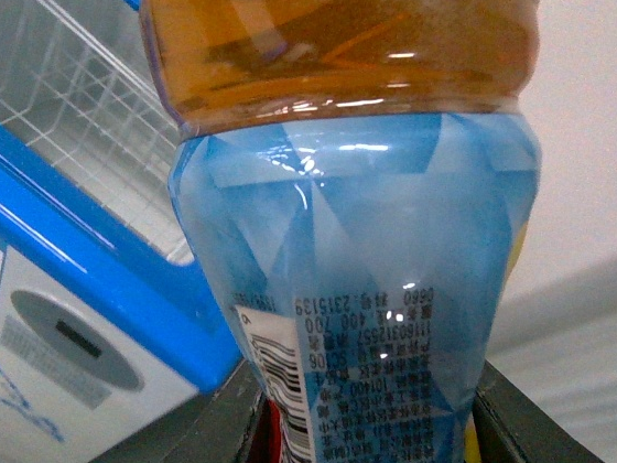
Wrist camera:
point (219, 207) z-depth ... 64 millimeters
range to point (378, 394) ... 63 millimeters
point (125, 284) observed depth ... 290 millimeters
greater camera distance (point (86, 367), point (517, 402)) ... point (86, 367)
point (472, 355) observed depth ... 68 millimeters
